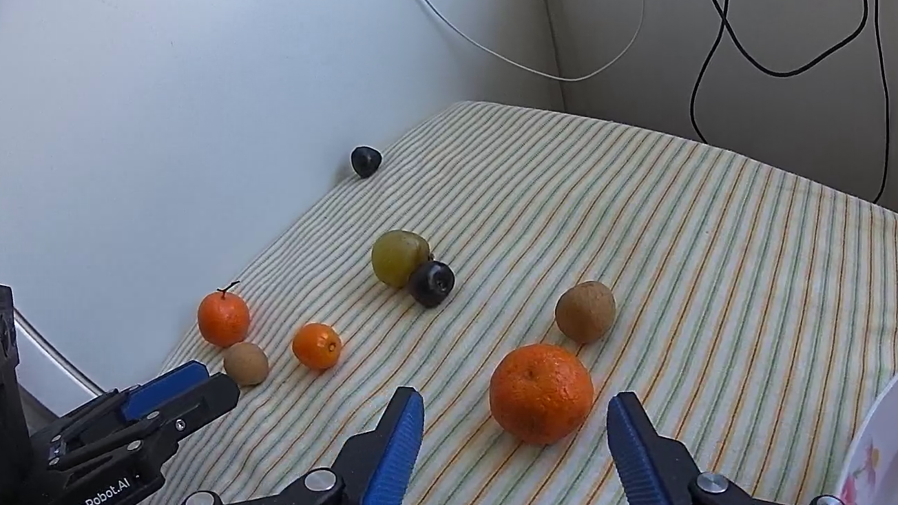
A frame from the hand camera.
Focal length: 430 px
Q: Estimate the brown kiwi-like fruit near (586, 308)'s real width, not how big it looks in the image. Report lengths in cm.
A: Approx. 2.7 cm.
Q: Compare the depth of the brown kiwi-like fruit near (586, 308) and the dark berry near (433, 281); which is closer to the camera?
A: The brown kiwi-like fruit.
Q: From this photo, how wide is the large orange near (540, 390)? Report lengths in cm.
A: Approx. 3.8 cm.
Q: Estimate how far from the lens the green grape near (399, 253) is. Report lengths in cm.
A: Approx. 22.5 cm.
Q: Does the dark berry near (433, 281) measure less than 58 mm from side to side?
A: Yes.
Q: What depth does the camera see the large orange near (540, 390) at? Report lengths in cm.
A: Approx. 14.8 cm.
